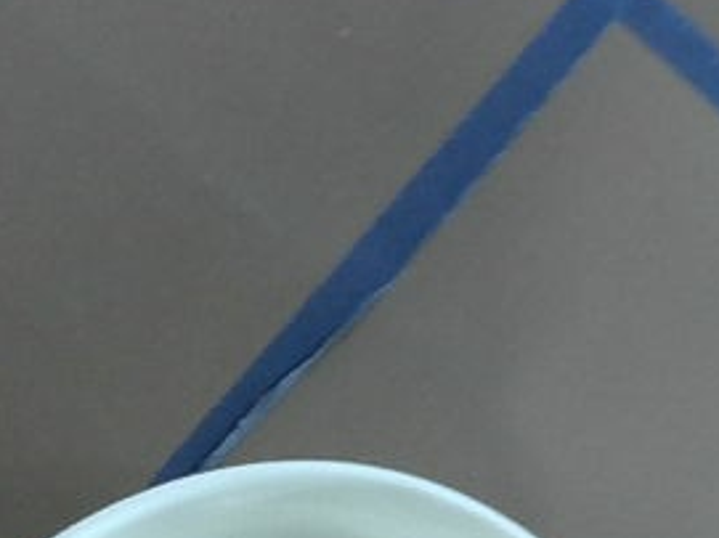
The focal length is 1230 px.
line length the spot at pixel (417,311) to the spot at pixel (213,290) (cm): 3.7
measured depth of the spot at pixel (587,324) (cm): 22.9
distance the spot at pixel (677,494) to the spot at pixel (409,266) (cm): 6.6
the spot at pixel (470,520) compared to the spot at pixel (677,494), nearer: spot at pixel (470,520)
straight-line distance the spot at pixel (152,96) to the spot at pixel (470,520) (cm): 9.3
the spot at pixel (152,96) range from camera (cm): 22.2
